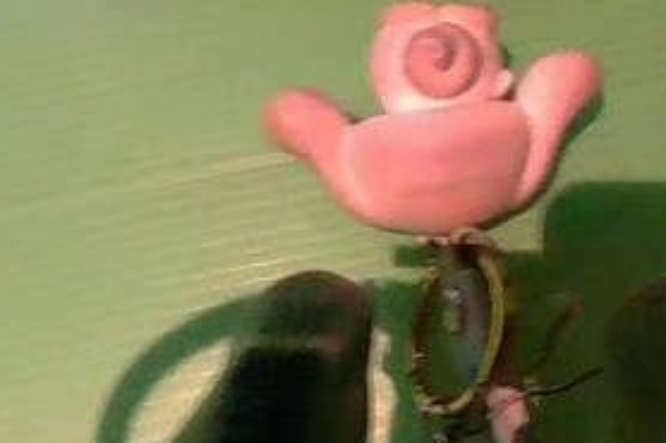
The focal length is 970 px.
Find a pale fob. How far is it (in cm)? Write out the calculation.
Pixel: (465, 137)
Endpoints: (361, 220), (486, 7)
Apparent span = √((486 − 361)² + (220 − 7)²) = 247 px
Actual span ≈ 4.2 cm
Distance from the camera = focal length × actual span / apparent span = 970 × 4.2 / 247 = 16.5 cm
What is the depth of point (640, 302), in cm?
10.1
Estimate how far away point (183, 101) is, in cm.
16.3
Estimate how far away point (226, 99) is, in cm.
16.3
